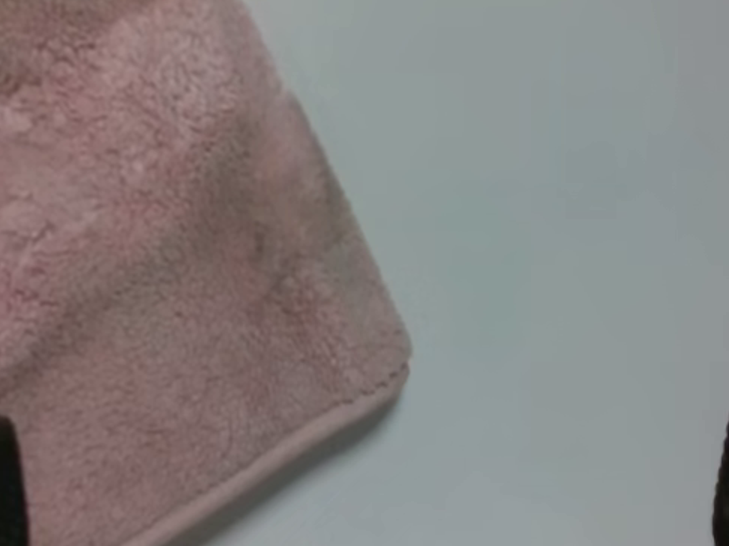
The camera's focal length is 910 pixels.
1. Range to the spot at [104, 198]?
About 20.7 centimeters.
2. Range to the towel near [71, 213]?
About 20.5 centimeters.
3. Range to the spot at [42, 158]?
About 20.4 centimeters.
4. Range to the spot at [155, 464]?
About 20.8 centimeters.
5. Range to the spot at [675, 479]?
About 30.5 centimeters.
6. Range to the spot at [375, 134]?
About 26.7 centimeters.
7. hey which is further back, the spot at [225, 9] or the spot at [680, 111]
My answer is the spot at [680, 111].
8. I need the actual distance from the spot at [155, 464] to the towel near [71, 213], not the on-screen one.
It comes to 6.0 centimeters.
